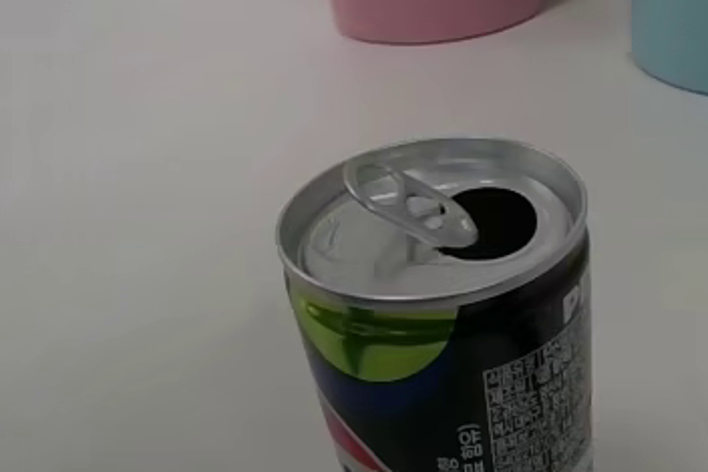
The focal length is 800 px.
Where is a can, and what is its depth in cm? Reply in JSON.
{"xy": [439, 392], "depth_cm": 12.4}
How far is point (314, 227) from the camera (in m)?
0.137
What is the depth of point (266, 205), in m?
0.356
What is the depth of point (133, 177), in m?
0.394
